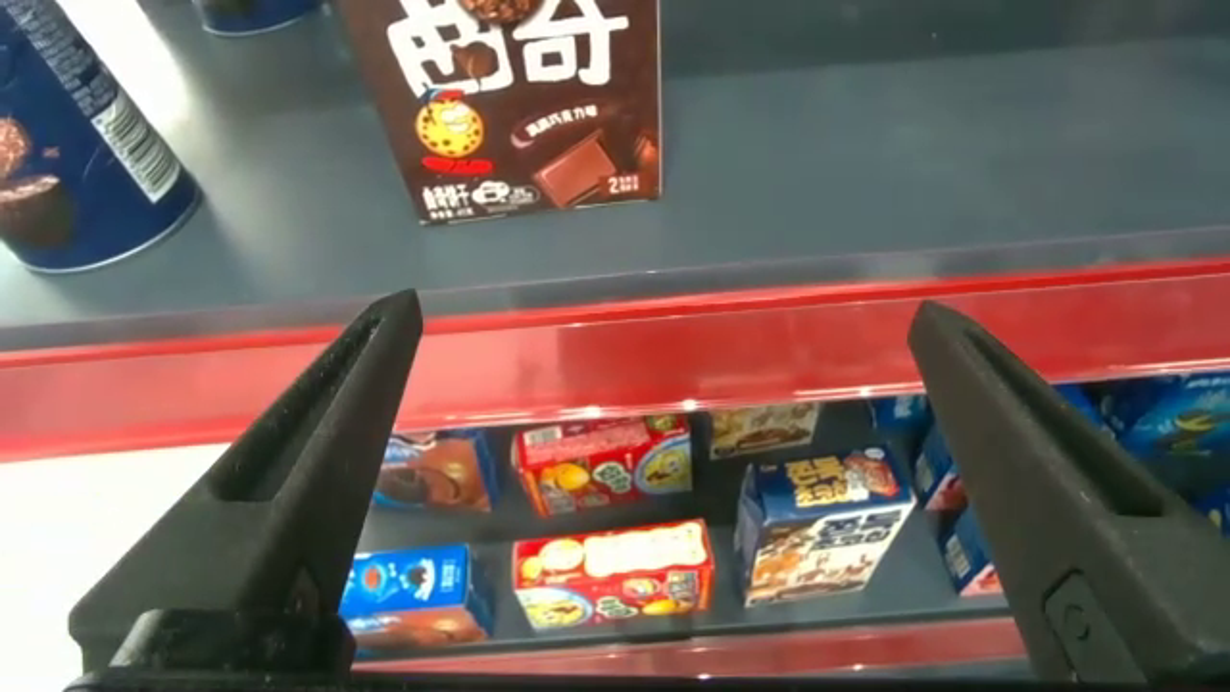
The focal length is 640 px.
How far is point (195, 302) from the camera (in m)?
0.224
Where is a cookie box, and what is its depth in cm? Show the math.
Position in the image: (600, 577)
Edge pixels: (514, 588), (714, 563)
Apparent span = √((714 - 514)² + (588 - 563)²) = 202 px
True span ≈ 15.4 cm
Distance from the camera = focal length · true span / apparent span = 640 · 15.4 / 202 = 48.8 cm
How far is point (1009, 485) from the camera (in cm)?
9.3
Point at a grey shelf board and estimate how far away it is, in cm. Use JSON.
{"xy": [942, 137], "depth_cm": 26.4}
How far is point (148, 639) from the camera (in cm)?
6.3
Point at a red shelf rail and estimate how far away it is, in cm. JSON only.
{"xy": [775, 345], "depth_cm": 21.9}
